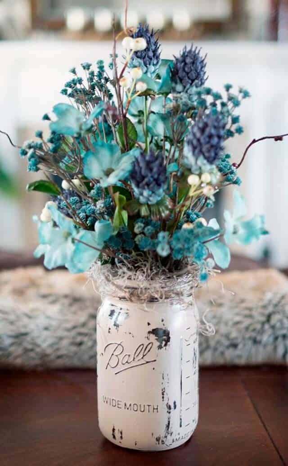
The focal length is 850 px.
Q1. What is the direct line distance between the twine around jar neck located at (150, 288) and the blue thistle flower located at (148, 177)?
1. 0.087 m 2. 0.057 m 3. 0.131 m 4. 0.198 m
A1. 3

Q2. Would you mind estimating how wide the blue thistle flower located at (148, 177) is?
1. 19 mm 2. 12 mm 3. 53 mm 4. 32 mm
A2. 4

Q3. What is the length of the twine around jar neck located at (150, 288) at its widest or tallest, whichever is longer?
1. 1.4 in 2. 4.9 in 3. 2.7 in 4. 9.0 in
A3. 2

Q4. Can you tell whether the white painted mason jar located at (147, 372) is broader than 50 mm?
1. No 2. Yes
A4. 2

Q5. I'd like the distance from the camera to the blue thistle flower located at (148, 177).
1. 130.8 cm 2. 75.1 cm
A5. 2

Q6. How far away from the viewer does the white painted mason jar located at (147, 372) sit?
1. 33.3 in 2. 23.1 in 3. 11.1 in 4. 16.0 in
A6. 1

